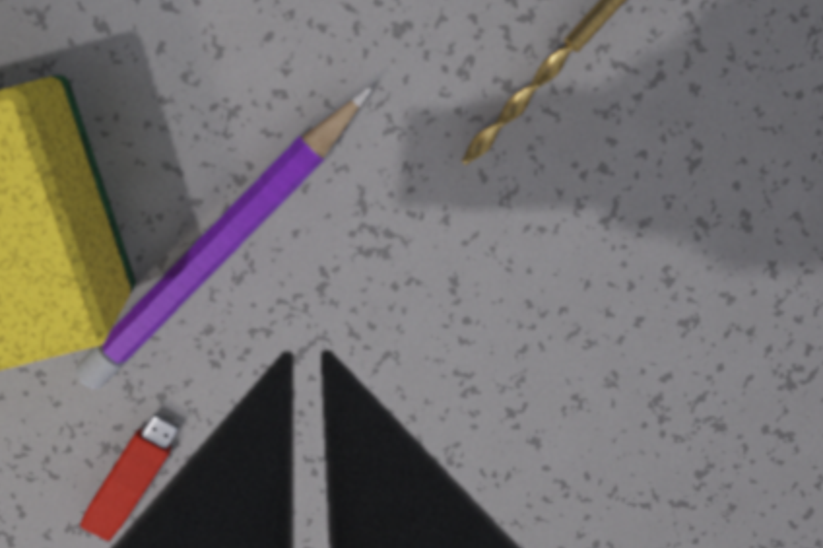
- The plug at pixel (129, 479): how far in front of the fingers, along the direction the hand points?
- 5.0 centimetres
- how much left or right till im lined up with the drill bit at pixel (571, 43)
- 6.5 centimetres right
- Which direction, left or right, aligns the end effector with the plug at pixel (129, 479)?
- Left
